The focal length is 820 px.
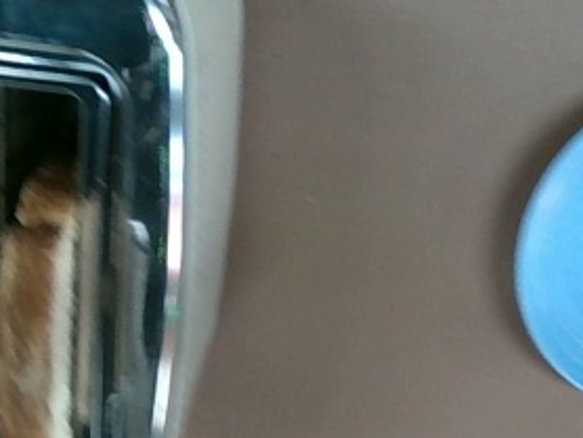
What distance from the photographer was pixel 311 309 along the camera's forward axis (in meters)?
0.471

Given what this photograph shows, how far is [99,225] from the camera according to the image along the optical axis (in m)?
0.268

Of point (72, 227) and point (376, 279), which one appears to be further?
point (376, 279)

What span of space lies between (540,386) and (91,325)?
0.309m

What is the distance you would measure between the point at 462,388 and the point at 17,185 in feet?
0.994

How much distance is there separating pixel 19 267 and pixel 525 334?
323mm

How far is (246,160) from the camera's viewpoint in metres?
0.445

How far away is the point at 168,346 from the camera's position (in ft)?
0.941

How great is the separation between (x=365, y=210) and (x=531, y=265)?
0.096m

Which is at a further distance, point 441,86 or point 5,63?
point 441,86

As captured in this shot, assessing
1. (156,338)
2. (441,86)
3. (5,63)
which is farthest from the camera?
(441,86)

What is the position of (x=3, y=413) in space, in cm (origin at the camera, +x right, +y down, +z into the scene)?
(-8.7, 5.9, 24.6)

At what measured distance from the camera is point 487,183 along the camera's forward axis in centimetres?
44.4

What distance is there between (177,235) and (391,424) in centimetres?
27.2

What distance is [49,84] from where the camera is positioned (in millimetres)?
253

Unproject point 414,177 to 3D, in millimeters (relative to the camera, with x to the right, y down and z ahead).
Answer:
(67, -22, 445)

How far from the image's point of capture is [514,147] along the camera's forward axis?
43.8 centimetres

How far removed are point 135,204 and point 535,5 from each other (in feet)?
0.826

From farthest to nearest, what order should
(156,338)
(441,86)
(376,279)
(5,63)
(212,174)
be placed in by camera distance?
(376,279) > (441,86) > (212,174) > (156,338) > (5,63)

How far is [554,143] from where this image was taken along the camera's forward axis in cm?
43.6

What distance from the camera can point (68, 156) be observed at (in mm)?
286

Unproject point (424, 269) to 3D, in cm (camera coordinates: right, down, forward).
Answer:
(7.6, 2.9, 46.1)

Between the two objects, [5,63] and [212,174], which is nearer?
[5,63]
